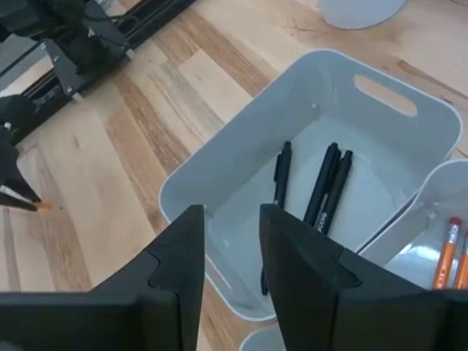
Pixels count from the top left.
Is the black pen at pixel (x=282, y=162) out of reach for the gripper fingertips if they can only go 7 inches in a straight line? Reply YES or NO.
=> YES
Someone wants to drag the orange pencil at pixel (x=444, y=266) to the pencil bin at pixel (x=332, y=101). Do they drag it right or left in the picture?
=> Left
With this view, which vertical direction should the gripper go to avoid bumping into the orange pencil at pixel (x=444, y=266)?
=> Up
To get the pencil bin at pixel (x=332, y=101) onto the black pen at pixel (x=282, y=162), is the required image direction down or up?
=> Down
